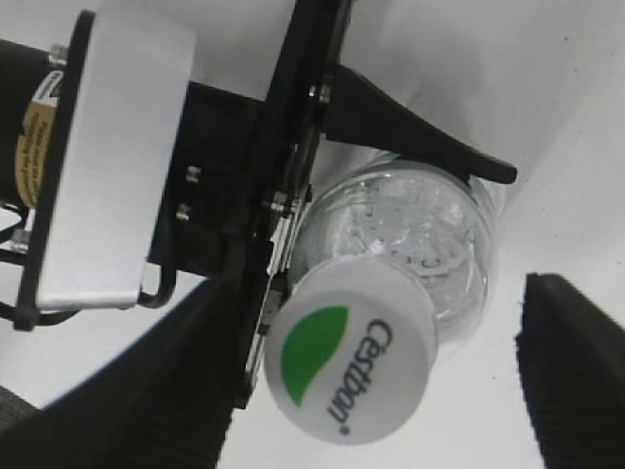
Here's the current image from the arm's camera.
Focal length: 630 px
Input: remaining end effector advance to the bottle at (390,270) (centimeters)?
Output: 1.9
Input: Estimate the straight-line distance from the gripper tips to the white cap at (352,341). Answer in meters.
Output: 0.008
